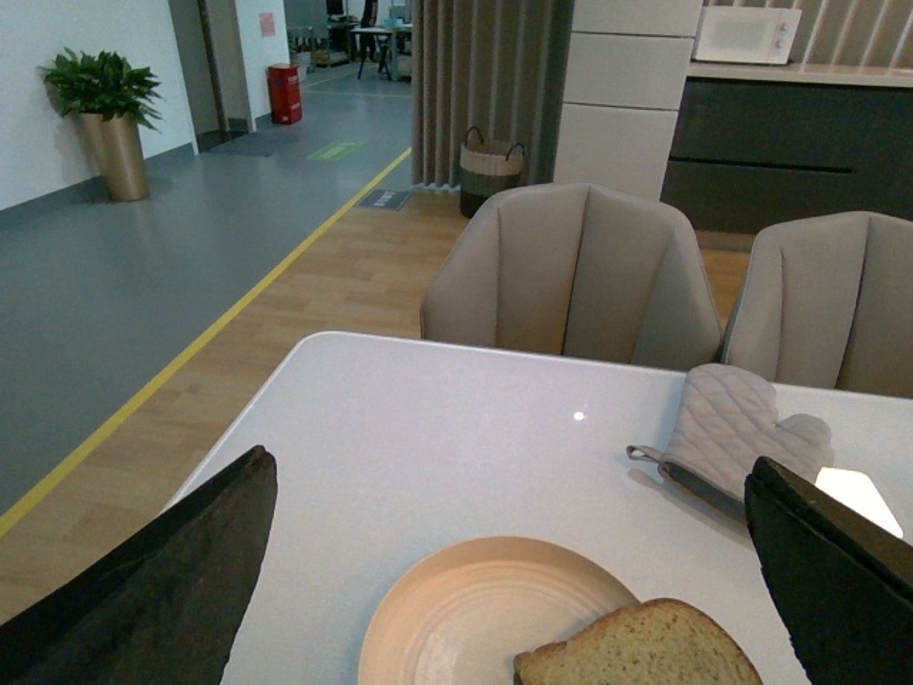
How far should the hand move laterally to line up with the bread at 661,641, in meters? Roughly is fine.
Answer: right: 0.13 m
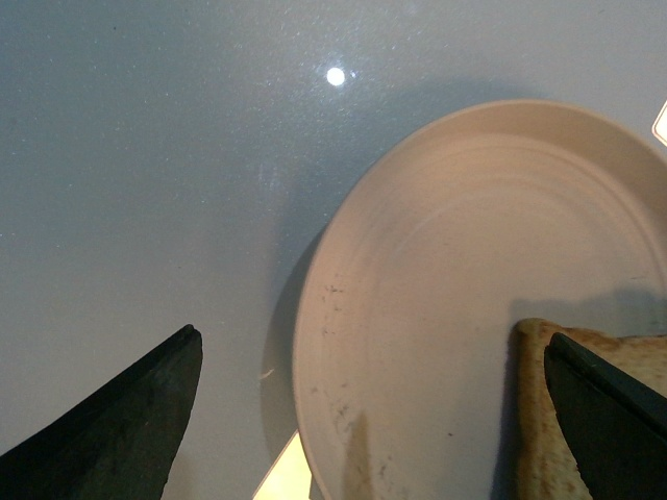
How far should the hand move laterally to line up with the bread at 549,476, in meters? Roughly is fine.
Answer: right: 0.08 m
